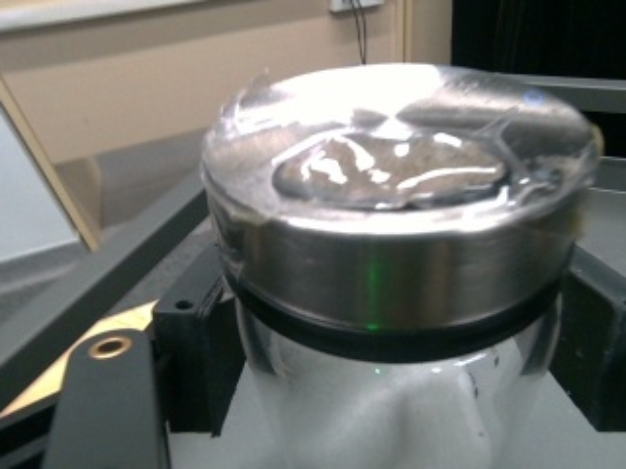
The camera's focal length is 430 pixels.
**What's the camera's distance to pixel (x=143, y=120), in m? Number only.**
1.27

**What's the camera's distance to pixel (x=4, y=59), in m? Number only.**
1.10

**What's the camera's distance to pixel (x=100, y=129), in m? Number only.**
1.25

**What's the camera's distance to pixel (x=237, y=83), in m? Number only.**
1.29

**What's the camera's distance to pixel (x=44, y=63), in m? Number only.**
1.12

